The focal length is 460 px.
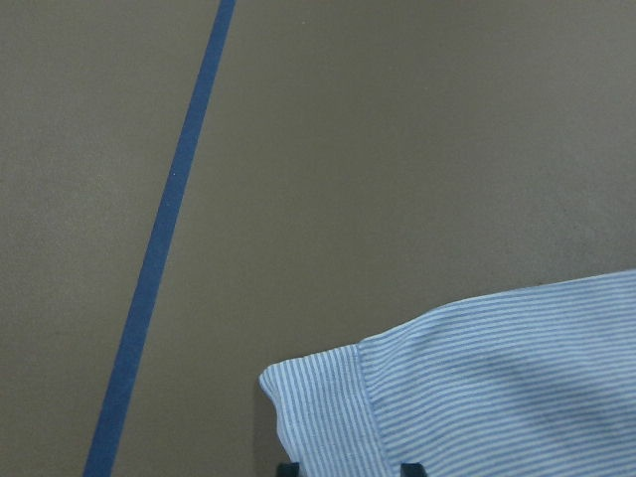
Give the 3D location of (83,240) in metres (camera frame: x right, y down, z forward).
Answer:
(-0.110, 0.000, 0.217)

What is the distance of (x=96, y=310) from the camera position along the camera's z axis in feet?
0.658

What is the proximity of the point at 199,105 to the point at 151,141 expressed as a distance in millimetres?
35

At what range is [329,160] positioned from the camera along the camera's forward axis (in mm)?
249

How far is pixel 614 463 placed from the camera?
0.584ft

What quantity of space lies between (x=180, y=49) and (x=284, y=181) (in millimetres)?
119

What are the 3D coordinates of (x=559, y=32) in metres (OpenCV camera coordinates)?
(0.166, -0.143, 0.316)

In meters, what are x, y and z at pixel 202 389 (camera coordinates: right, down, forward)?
(-0.047, 0.060, 0.187)

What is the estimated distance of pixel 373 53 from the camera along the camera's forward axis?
294mm

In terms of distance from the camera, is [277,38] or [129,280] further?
[277,38]

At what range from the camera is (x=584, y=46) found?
310mm

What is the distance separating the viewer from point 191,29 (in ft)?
0.968

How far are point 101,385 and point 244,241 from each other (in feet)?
0.280

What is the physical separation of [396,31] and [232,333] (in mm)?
226

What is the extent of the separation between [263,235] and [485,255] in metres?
0.108

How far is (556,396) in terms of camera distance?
189 millimetres

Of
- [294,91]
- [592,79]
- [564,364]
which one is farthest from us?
[592,79]

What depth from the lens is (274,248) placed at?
0.221 metres

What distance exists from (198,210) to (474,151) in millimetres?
153

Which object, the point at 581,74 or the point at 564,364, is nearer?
the point at 564,364

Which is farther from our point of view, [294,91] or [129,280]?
[294,91]

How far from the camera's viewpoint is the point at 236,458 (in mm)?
175

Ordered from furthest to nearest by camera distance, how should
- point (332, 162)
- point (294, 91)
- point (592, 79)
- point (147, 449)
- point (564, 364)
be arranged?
point (592, 79) → point (294, 91) → point (332, 162) → point (564, 364) → point (147, 449)
